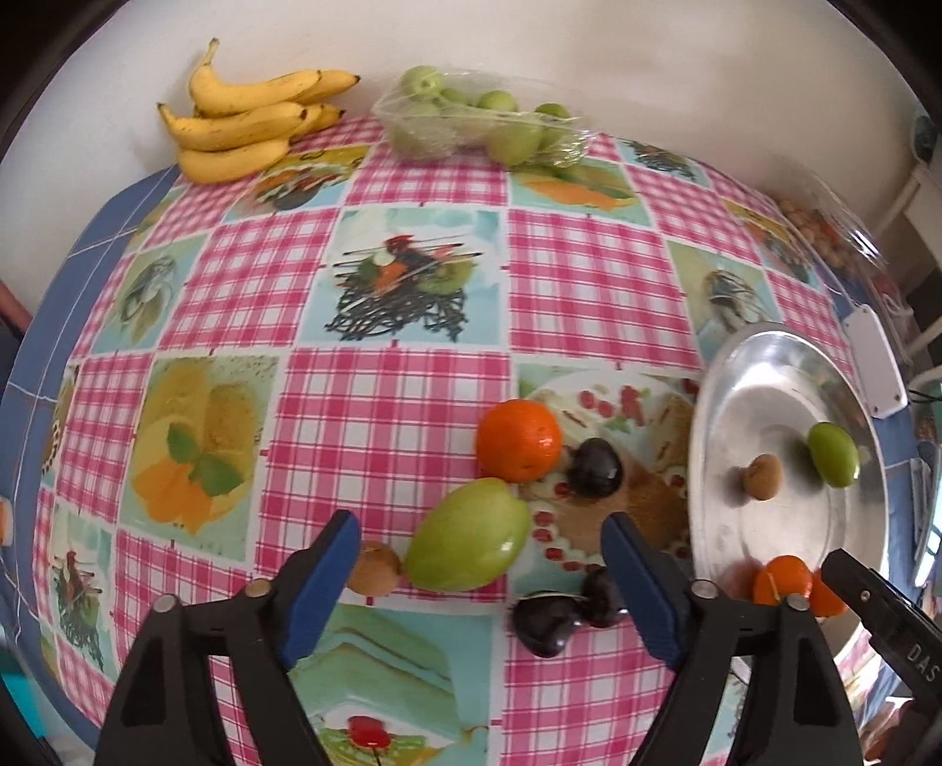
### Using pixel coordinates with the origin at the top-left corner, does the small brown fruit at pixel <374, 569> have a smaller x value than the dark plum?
yes

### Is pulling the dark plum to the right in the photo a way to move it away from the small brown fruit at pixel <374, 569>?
yes

